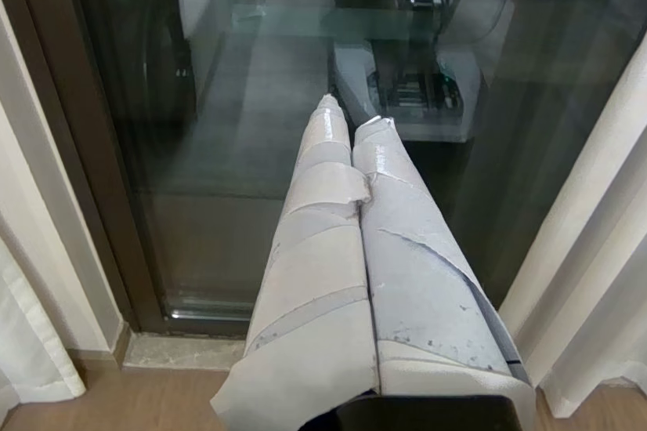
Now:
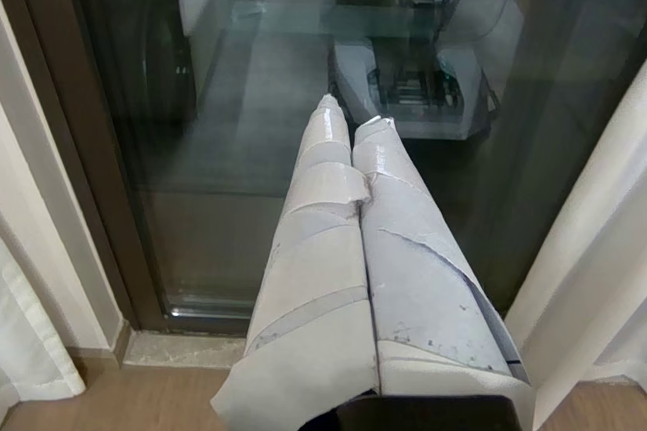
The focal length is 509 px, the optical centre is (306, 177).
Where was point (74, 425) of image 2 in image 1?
[74, 428]
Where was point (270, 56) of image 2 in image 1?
[270, 58]
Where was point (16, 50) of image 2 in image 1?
[18, 52]
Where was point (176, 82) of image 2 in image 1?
[176, 85]
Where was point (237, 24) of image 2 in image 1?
[237, 27]
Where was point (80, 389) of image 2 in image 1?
[80, 390]
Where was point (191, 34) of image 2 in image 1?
[191, 37]
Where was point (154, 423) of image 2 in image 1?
[154, 425]
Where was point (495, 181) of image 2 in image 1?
[494, 183]
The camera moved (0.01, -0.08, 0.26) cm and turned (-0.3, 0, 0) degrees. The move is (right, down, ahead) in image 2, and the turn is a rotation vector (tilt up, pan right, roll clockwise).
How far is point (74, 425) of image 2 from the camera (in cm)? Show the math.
Match in image 1: (74, 428)
Lens distortion: small
Corrected for the turn = (74, 428) rotated by (0.3, 0, 0) degrees = (75, 425)
Shift in x = 75 − 74 = 1 px, too small to triangulate
Depth ≈ 117.3 cm
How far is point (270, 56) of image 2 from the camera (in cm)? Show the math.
Match in image 1: (270, 58)
Lens distortion: small
Corrected for the turn = (270, 58) rotated by (0.3, 0, 0) degrees = (270, 55)
Shift in y = 55 − 56 = -1 px, too small to triangulate
Depth ≈ 76.3 cm
